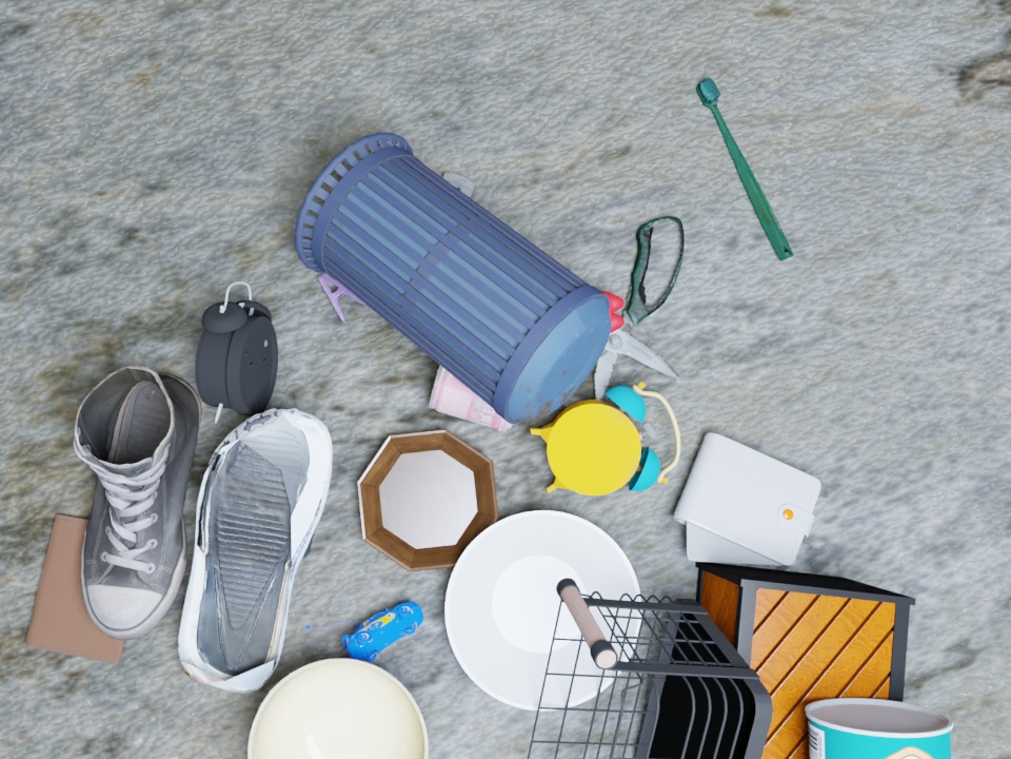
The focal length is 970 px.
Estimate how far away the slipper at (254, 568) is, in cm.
85.7
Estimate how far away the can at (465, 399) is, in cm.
87.0
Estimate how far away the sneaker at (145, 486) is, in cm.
82.1
